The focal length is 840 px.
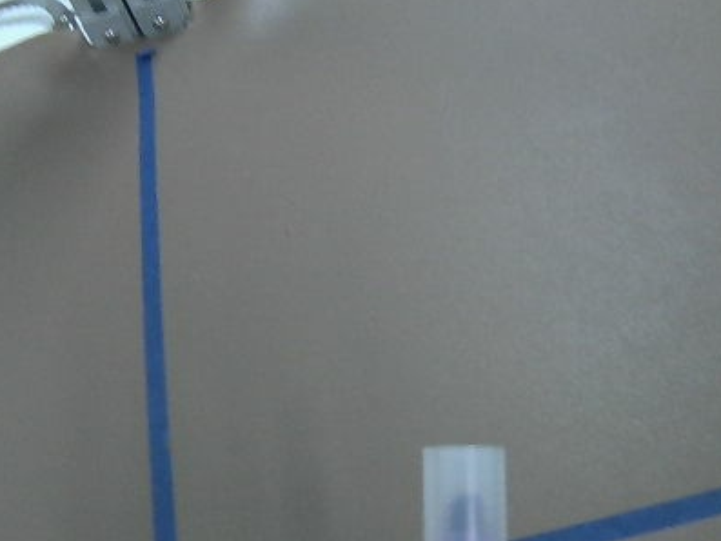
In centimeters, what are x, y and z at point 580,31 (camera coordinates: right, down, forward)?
(12.8, -13.9, 48.3)

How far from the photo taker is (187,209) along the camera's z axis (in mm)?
465

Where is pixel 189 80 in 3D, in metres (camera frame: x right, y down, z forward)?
(-0.106, -0.118, 0.526)

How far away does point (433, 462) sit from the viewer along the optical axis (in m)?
0.155

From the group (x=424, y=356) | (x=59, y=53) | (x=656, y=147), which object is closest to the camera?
(x=424, y=356)

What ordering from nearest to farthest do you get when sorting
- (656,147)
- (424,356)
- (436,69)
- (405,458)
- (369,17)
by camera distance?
(405,458)
(424,356)
(656,147)
(436,69)
(369,17)

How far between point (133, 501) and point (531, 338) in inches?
7.50

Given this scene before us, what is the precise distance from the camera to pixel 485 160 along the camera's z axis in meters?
0.442

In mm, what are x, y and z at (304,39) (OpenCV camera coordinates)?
(-35, -145, 528)

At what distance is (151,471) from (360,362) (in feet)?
0.345

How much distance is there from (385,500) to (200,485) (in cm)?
8.3

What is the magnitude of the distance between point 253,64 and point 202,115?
48 mm

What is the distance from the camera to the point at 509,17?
502mm

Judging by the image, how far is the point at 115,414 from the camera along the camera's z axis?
1.310ft

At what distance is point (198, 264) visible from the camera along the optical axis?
1.447 feet

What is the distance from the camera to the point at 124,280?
17.52 inches

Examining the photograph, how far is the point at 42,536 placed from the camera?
37.1 cm

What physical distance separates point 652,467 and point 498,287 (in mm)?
109

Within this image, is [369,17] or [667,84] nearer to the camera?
[667,84]

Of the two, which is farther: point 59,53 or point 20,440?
point 59,53

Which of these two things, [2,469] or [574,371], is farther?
[2,469]

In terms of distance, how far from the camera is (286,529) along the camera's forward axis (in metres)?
0.350

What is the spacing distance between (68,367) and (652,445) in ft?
0.912
